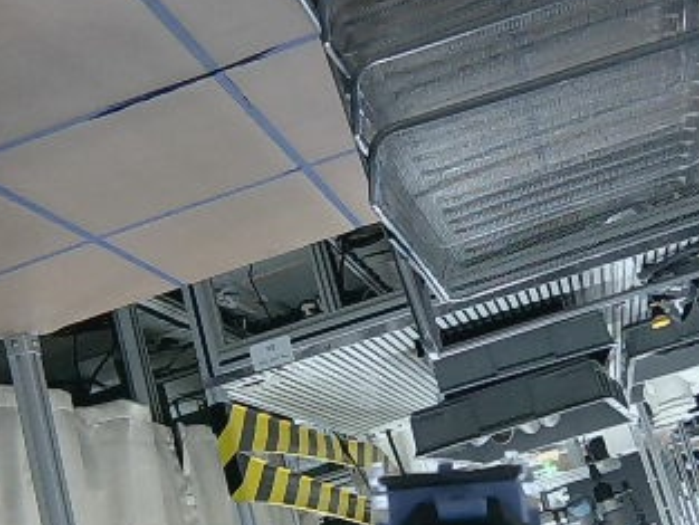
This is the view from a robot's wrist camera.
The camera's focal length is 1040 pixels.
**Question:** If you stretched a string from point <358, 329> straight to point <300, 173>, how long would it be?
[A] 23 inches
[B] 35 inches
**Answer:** [B] 35 inches

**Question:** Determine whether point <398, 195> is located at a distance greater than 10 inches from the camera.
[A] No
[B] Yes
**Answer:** [B] Yes

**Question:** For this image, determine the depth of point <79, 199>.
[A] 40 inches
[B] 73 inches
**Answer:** [A] 40 inches

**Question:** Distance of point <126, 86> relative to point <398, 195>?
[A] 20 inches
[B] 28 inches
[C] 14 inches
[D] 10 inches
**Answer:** [D] 10 inches

